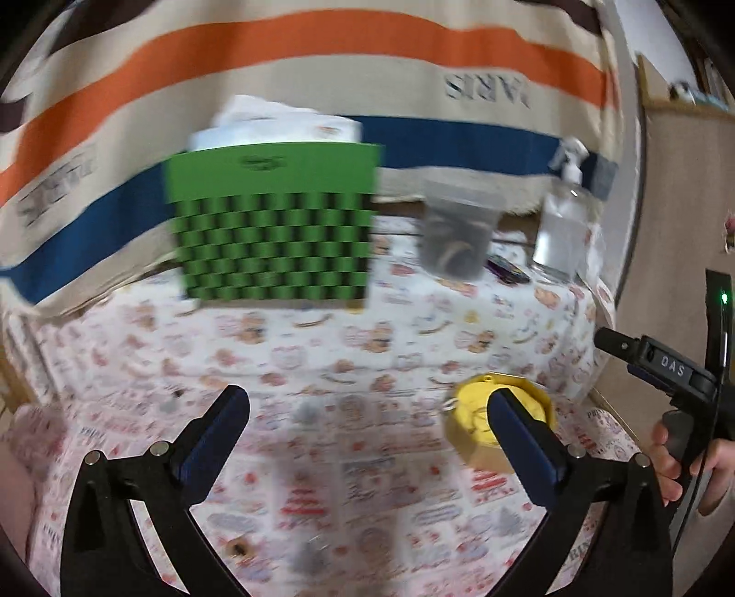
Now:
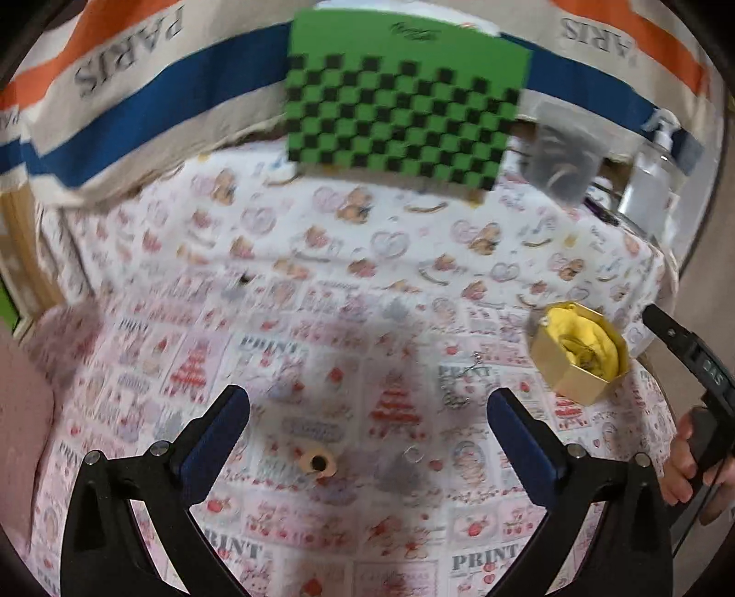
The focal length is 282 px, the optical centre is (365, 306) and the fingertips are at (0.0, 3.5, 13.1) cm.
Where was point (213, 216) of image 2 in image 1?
[142, 339]
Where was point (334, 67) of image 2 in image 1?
[203, 212]
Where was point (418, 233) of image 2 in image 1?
[311, 344]
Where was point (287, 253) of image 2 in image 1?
[205, 371]
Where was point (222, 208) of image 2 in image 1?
[148, 333]
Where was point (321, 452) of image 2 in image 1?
[242, 541]
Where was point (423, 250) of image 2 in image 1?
[320, 358]
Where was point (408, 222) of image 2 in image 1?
[300, 335]
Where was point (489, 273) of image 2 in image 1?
[392, 366]
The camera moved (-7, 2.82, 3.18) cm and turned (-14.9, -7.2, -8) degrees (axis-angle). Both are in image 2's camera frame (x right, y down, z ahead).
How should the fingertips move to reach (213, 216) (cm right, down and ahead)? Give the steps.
In image 1: (142, 339)
Lens distortion: too large to triangulate
Depth by eye ≈ 25.4 cm
Right of the camera ≈ -16.0 cm
Down from the camera ≈ -9.5 cm
Offset = (right, down, depth) - fingertips = (-16.0, -9.5, 25.4) - (0.0, 3.5, 13.1) = (-16.0, -13.0, 12.3) cm
If I closed now, would that point be between the fingertips? no
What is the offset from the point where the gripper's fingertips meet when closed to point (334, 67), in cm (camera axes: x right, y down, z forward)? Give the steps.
In image 1: (203, 212)
Lens distortion: too large to triangulate
Depth by eye ≈ 14.4 cm
Right of the camera ≈ -2.2 cm
Down from the camera ≈ -16.7 cm
Offset = (right, down, depth) - fingertips = (-2.2, -16.7, 14.4) - (0.0, 3.5, 13.1) = (-2.2, -20.2, 1.3) cm
If I closed now, would that point be between the fingertips? no
